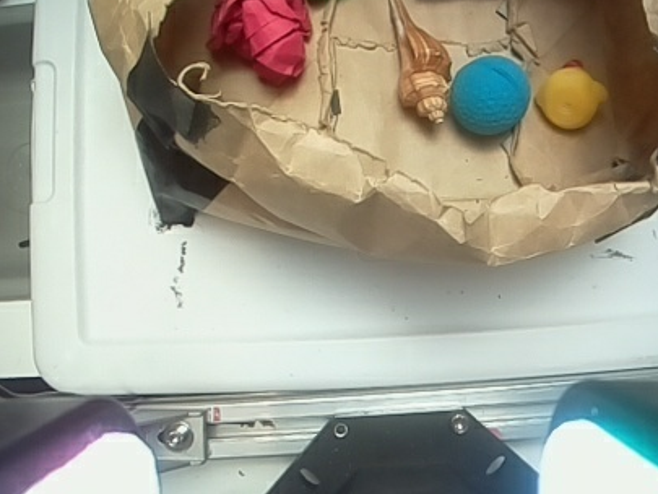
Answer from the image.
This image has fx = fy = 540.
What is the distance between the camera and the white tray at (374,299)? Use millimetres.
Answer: Along the camera's viewing axis, the white tray at (374,299) is 285 millimetres out.
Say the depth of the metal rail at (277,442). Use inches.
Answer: The z-distance from the camera to the metal rail at (277,442) is 11.1 inches.
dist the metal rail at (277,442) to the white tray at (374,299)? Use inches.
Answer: The distance separating the metal rail at (277,442) and the white tray at (374,299) is roughly 3.6 inches.
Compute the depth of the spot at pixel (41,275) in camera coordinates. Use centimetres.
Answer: The spot at pixel (41,275) sits 28.9 centimetres from the camera.
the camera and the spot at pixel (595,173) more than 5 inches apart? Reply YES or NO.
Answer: YES
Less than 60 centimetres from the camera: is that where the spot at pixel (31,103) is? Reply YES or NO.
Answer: YES
